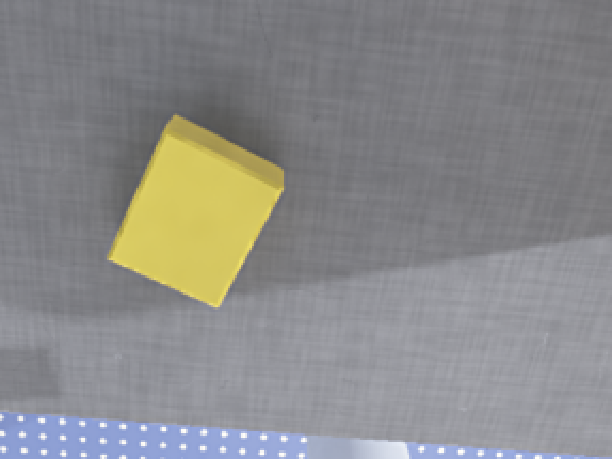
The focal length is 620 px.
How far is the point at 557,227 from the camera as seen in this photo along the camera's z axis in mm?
144

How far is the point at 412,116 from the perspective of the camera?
133 mm

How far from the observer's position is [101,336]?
14.8cm

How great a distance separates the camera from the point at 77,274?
0.142 meters

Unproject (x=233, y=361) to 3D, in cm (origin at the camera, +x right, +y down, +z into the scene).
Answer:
(-1.8, 3.3, 15.3)

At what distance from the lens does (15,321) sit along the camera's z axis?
5.73 inches

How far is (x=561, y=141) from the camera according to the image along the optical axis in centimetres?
13.7

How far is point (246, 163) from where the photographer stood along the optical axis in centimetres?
12.4

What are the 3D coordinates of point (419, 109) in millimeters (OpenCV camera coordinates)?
(23, -25, 133)

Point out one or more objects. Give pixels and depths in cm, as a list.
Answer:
- block (197, 212): 12.3 cm

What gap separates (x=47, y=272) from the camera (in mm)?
141
